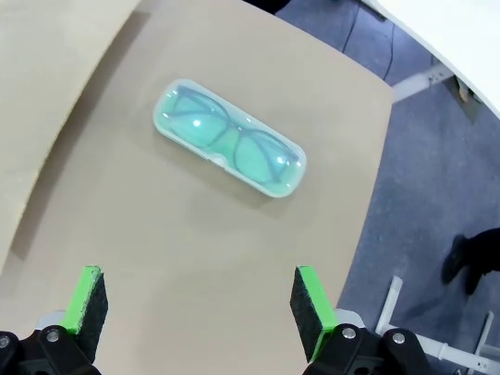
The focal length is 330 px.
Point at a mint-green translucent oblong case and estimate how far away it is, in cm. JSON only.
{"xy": [190, 114], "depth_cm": 31.8}
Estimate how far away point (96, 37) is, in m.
0.281
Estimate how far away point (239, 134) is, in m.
0.324
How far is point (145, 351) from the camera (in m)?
0.305
